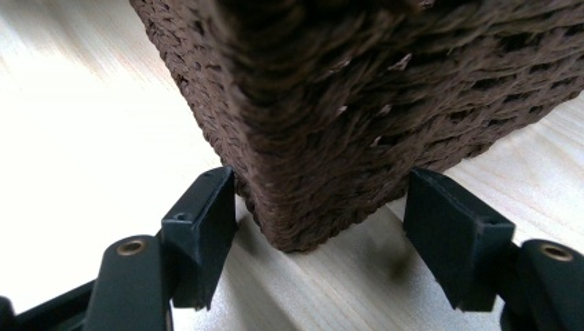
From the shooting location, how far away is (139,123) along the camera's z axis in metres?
0.130

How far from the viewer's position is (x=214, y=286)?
2.79 inches

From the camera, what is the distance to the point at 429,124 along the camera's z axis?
0.216 feet

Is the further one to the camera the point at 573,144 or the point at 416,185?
the point at 573,144

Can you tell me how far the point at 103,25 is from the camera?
0.165m

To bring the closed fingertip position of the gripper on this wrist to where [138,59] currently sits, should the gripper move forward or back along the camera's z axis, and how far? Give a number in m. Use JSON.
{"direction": "forward", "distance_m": 0.038}

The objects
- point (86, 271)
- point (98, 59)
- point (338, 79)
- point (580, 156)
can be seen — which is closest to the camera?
point (338, 79)

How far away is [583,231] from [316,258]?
93mm

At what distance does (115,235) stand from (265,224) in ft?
0.210

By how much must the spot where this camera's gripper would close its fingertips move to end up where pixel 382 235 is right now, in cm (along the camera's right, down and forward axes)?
(2.2, 1.7, -1.0)

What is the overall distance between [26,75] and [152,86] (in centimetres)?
6.5

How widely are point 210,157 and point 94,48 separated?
9.9 centimetres

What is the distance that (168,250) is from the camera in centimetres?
6.2

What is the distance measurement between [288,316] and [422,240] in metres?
0.046

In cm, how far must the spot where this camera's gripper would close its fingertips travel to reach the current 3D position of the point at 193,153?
5.0

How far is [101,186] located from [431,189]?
0.378 ft

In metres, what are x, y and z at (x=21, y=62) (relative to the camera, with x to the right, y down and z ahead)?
(-0.137, -0.052, 0.151)

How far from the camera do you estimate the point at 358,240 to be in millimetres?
102

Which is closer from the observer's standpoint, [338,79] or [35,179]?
[338,79]

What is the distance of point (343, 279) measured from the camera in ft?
0.315

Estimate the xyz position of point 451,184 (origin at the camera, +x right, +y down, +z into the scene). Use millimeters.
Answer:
(41, 5, 76)

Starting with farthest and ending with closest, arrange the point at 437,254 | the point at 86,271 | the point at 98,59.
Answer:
the point at 98,59 > the point at 86,271 > the point at 437,254

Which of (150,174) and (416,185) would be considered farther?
(150,174)

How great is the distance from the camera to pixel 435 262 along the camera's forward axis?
2.91 inches

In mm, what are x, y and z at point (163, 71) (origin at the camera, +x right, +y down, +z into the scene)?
(-63, -46, 146)

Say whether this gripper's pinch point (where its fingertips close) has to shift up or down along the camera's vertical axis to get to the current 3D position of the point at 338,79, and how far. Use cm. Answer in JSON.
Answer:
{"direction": "up", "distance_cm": 1.8}

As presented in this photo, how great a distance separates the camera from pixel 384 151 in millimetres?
62
